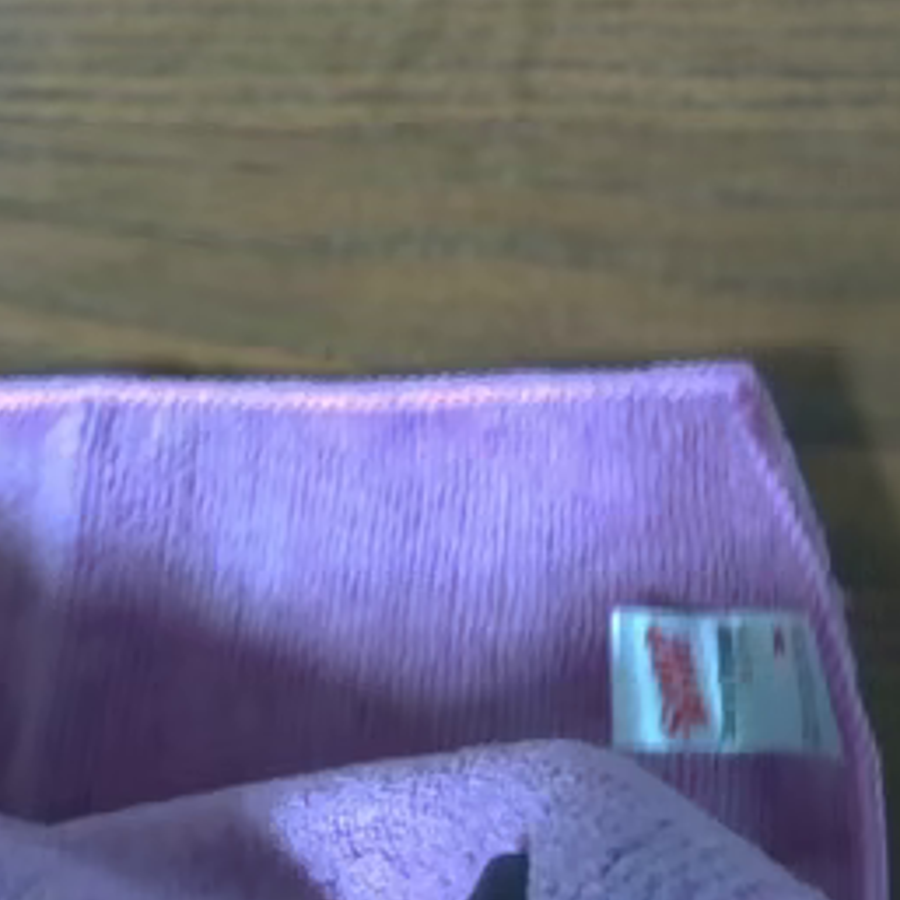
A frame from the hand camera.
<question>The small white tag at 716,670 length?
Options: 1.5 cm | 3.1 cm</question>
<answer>3.1 cm</answer>
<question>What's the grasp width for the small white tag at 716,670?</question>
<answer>2.0 cm</answer>
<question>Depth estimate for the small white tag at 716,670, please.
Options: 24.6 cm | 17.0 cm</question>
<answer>17.0 cm</answer>
